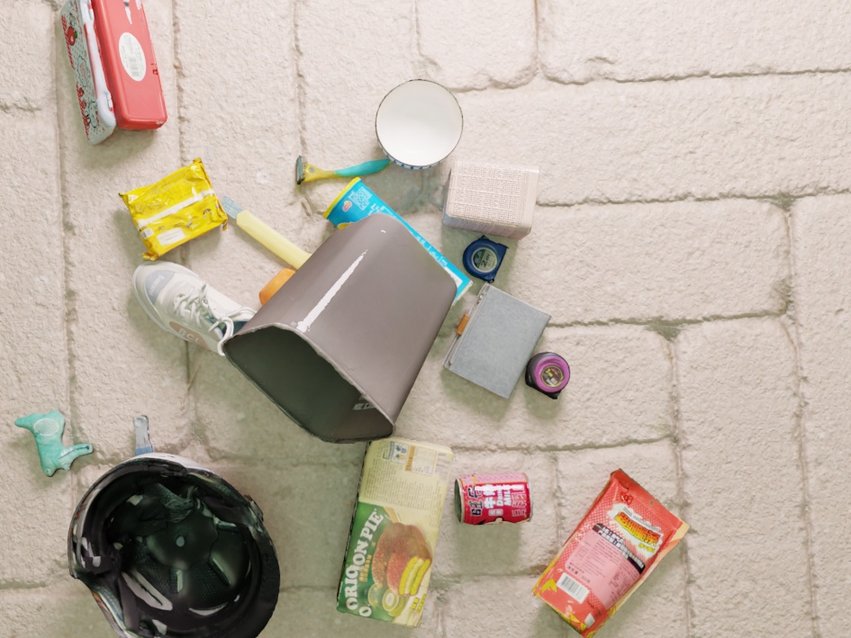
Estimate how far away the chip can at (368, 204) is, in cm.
110.9
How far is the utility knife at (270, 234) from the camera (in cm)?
113.8
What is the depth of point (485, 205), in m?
1.056
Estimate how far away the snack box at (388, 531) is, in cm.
110.4
